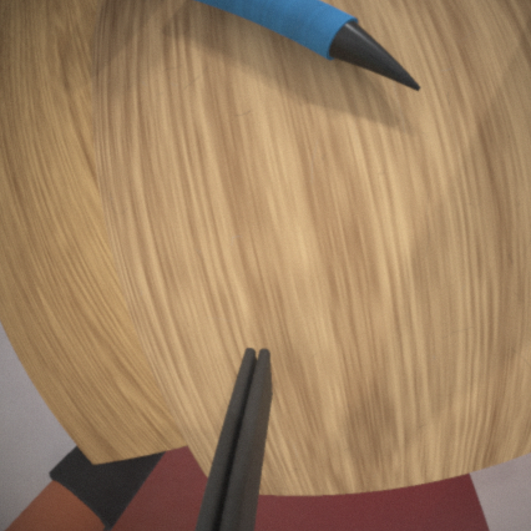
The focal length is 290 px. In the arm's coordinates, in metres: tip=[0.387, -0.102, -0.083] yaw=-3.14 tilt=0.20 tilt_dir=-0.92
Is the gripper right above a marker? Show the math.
Marker: at (297, 21)
Spot straight below the gripper: (267, 357)
Gap right in the image: about 0.011 m
Gap up in the image: about 0.118 m
Image right, in the arm's axes = (cos(yaw), sin(yaw)) = (cos(-3.14), sin(-3.14)) = (-1.000, -0.002)
Image up, in the arm's axes = (-sin(yaw), cos(yaw)) = (0.002, -1.000)
Move = gap right * image right + gap up * image up = 0.011 * (-1.000, -0.002) + 0.118 * (0.002, -1.000) = (-0.011, -0.118) m
Target = tip + move = (0.387, -0.102) + (-0.011, -0.118) = (0.376, -0.220) m
Length of the move = sqrt((-0.011)^2 + (-0.118)^2) = 0.119 m
Lined up (within 0.02 m)? 0.119 >= 0.02, so no
